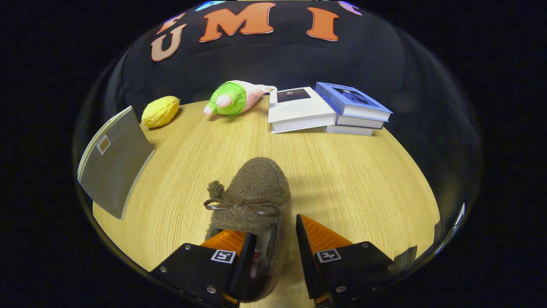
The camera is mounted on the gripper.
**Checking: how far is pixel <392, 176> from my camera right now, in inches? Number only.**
9

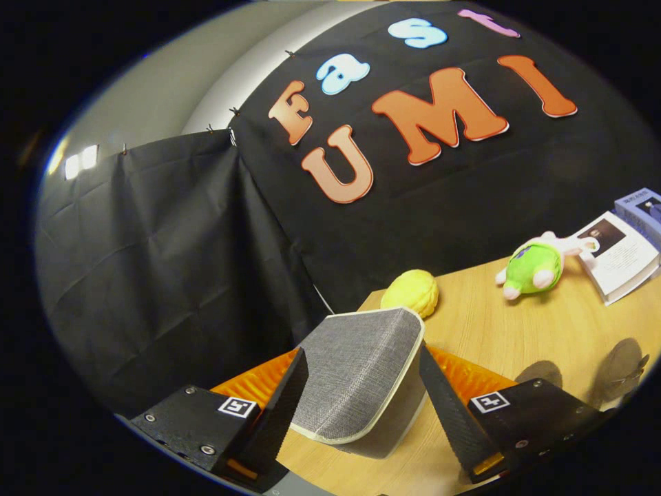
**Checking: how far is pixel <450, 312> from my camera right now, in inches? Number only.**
18

